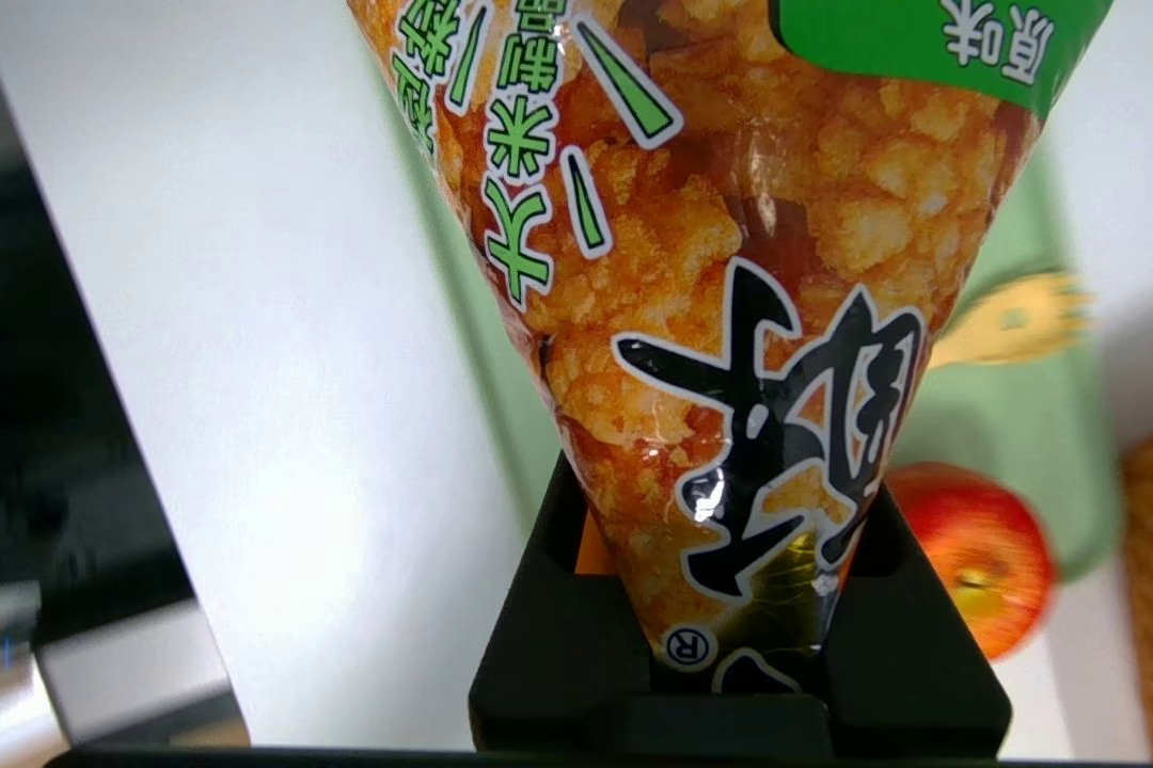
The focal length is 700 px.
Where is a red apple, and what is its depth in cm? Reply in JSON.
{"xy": [979, 555], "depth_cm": 26.7}
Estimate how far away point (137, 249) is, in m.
0.283
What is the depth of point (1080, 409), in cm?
34.5
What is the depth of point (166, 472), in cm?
28.9
